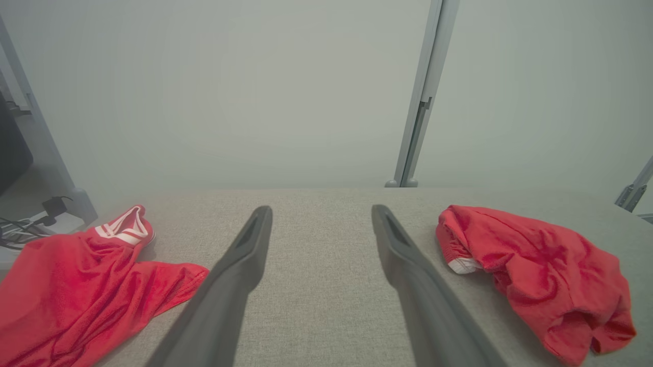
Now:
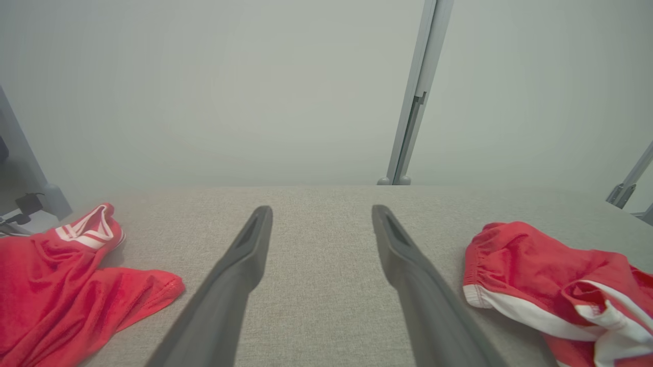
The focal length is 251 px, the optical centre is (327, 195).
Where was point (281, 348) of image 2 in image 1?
[298, 331]
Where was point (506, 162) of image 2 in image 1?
[513, 164]
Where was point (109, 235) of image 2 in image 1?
[144, 233]
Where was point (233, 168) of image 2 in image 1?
[247, 172]
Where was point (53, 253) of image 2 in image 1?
[97, 248]
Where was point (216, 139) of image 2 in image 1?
[231, 145]
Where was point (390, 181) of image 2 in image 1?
[397, 184]
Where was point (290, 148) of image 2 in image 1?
[300, 152]
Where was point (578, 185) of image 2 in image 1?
[587, 186]
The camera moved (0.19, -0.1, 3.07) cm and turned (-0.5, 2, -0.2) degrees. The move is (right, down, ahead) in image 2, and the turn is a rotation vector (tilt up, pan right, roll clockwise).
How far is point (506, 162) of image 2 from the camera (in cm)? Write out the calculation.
Same point in image 1: (513, 164)
Lens distortion: small
Corrected for the turn = (513, 164) rotated by (0.5, -2, 0.2) degrees = (500, 163)
Parallax in x = 500 - 506 = -6 px, too small to triangulate
Depth by eye ~ 84.3 cm
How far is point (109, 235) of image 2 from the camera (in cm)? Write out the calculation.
Same point in image 1: (144, 233)
Lens distortion: too large to triangulate
Depth by eye ~ 26.4 cm
